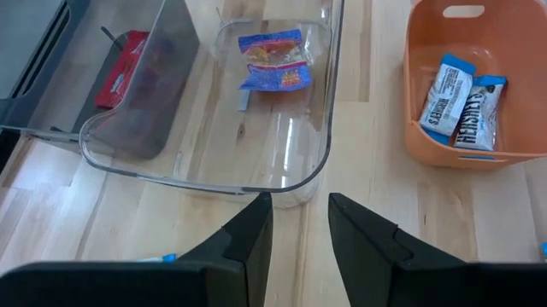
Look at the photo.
**Question:** how far forward must the claw go to be level with the blue crinkly candy at (273,59)
**Answer:** 229 mm.

**Question:** teleop check: sideways distance from claw to the blue crinkly candy at (273,59)?
**Answer:** I'd say 13 mm left.

**Question:** In the wrist-mounted camera's picture, how far above or below the tool's aim does the blue crinkly candy at (273,59) appear?
**Answer:** I'd say 52 mm up.

